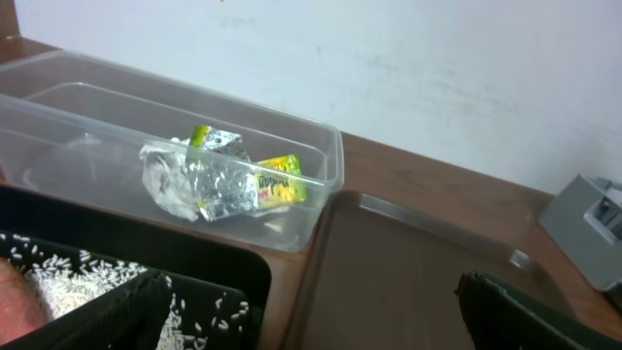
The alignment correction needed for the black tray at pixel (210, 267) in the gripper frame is 9 centimeters left and 11 centimeters down.
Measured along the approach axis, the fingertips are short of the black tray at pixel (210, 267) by 13 centimeters.
